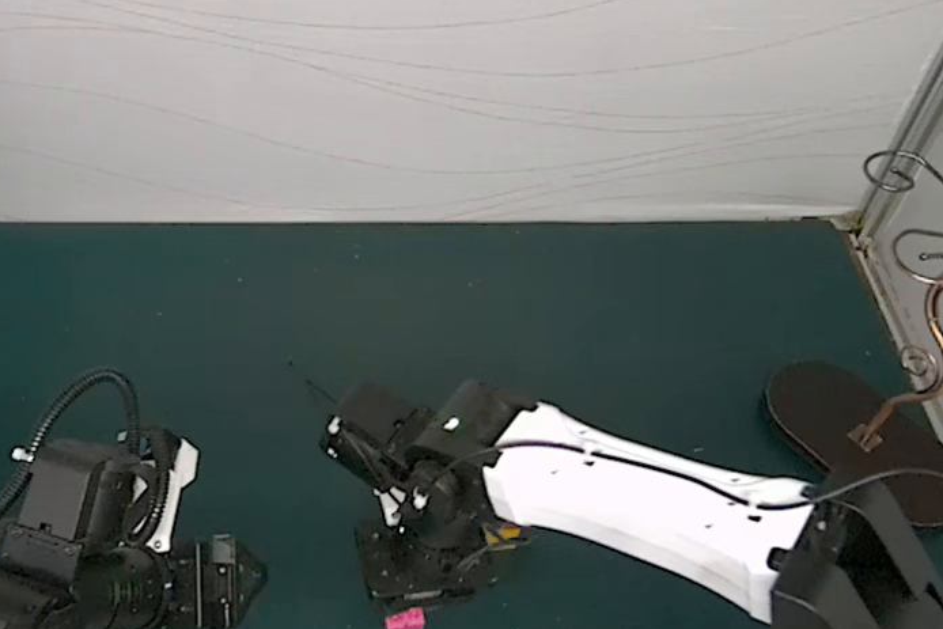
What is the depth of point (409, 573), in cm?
74.0
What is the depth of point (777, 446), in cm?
103.3
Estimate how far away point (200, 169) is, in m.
1.206
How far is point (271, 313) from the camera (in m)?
1.159
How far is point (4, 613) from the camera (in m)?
0.549
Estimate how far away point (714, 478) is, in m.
0.539
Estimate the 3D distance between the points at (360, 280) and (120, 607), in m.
0.599
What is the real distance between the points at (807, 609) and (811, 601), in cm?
0.4
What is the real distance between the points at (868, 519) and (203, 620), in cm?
42.3
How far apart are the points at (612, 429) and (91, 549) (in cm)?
32.5
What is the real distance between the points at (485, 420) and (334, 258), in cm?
61.6
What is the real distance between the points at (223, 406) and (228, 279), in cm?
50.5
